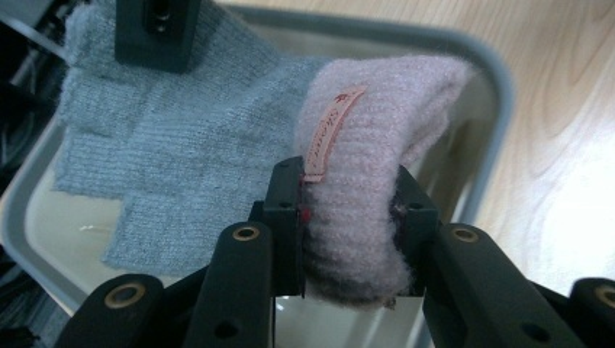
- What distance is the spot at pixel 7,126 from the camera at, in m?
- 1.438 m
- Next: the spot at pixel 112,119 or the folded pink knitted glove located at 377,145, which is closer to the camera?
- the folded pink knitted glove located at 377,145
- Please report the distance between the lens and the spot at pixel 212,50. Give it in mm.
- 126 mm
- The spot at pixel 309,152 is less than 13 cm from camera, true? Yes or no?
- yes
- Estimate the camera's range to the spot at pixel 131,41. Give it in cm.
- 8.8 cm
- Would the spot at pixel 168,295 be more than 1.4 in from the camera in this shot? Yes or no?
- yes
